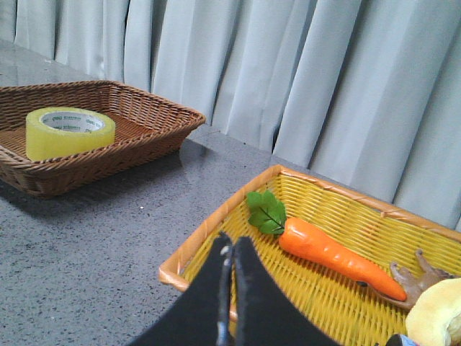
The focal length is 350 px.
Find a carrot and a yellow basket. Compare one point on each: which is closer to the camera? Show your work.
Carrot: at (301, 238), depth ≈ 39.0 cm
Yellow basket: at (375, 228), depth ≈ 44.0 cm
Depths: 39.0 < 44.0
Closer: carrot
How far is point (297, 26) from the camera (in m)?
0.62
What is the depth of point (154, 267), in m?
0.35
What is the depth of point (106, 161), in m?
0.44
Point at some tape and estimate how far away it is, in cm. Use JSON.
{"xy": [58, 131], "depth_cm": 43.3}
